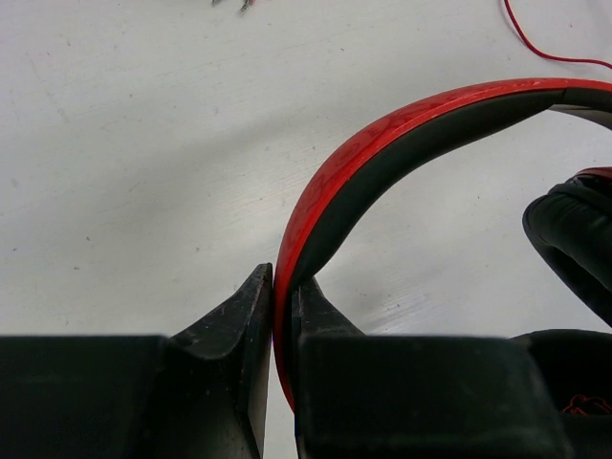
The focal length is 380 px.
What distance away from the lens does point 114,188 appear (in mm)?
302

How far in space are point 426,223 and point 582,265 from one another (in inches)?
8.47

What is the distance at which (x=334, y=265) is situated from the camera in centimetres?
32.8

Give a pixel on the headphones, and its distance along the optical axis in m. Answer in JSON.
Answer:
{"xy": [449, 115], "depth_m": 0.107}

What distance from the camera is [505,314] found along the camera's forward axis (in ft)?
1.155

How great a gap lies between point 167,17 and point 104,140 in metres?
0.117

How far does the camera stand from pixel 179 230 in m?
0.309

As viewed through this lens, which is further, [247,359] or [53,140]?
[53,140]

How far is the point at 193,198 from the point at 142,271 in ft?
0.235

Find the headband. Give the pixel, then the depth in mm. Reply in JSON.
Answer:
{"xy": [325, 201], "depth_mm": 108}

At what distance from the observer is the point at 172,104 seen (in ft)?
1.025

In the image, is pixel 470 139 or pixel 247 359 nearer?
pixel 247 359

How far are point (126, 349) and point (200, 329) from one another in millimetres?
50

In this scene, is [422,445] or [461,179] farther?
[461,179]

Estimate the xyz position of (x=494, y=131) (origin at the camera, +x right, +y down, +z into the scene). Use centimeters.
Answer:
(6.0, -3.1, 11.4)

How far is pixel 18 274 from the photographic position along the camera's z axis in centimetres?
28.8

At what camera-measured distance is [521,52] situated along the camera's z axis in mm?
368

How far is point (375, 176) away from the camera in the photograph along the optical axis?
4.29 inches

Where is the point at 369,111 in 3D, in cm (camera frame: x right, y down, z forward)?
(6.4, -11.0, 34.0)
